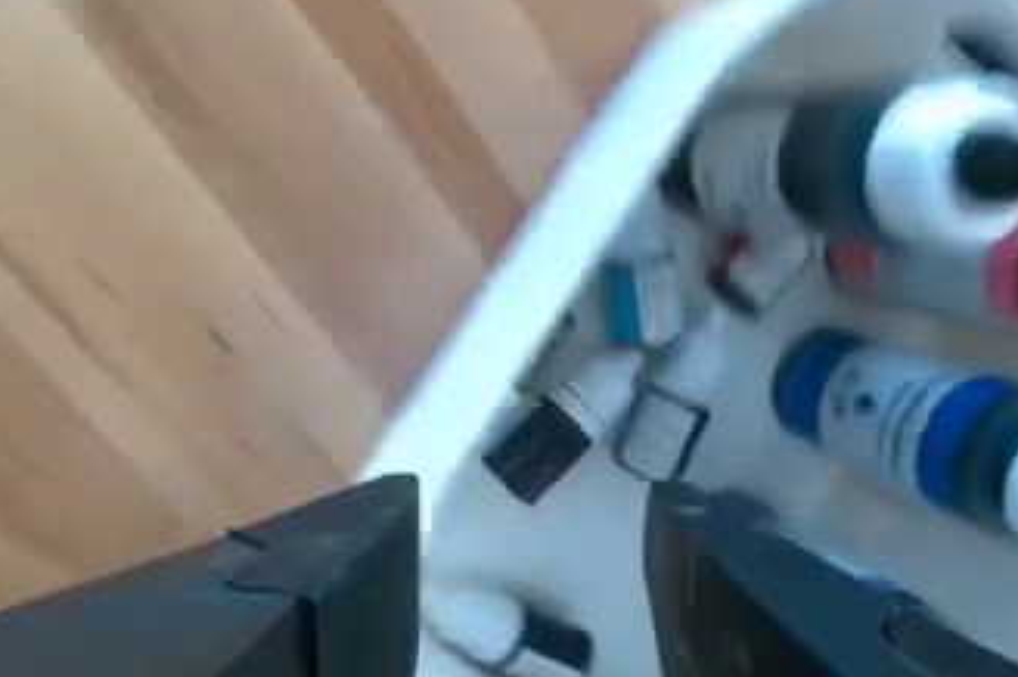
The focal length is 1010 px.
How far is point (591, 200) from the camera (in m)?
0.228
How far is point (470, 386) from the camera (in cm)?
23.1
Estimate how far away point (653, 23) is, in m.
0.255
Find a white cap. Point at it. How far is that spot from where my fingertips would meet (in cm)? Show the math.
Where the fingertips would meet: at (548, 520), depth ≈ 10.9 cm
White cap: at (951, 107), depth ≈ 19.3 cm
Forward = object depth - fingertip depth = 19.3 - 10.9 = 8.4 cm
Right of the fingertips ≈ 8.6 cm
Down from the fingertips ≈ -6.5 cm
Distance = √(forward² + right² + down²) = √(8.4² + 8.6² + (-6.5)²) = 13.7 cm
